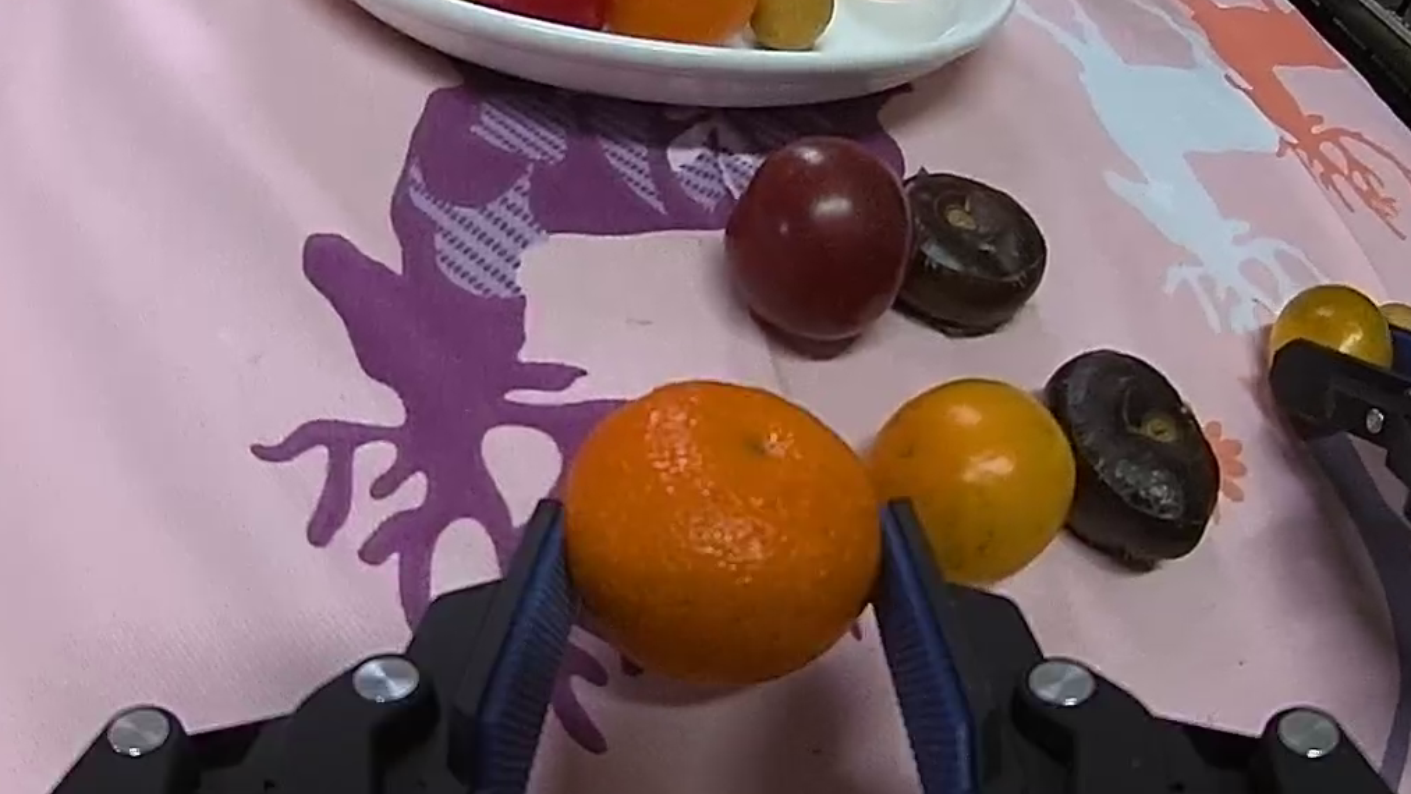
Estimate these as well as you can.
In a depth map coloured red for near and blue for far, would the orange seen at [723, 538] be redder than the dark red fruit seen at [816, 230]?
yes
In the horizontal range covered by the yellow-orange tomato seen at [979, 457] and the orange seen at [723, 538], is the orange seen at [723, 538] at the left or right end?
left
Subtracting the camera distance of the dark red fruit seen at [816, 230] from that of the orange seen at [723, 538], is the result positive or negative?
negative
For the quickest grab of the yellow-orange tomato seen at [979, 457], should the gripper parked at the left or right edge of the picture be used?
right
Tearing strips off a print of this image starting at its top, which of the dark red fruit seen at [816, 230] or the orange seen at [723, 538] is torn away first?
the dark red fruit
